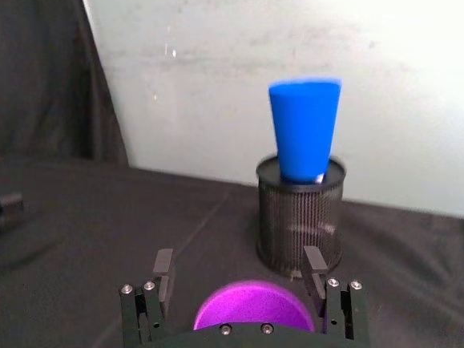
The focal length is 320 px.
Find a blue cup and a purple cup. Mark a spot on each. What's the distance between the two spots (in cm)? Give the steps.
Blue cup: at (304, 103), depth ≈ 25.6 cm
Purple cup: at (243, 301), depth ≈ 20.0 cm
Gap in the image plane ≈ 14.6 cm
Depth gap = 25.6 − 20.0 = 5.6 cm
Distance = √(gap in the image plane² + depth gap²) = √(14.6² + 5.6²) = 15.6 cm
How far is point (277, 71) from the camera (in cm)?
68.4
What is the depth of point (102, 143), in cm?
94.8
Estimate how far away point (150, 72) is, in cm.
86.0
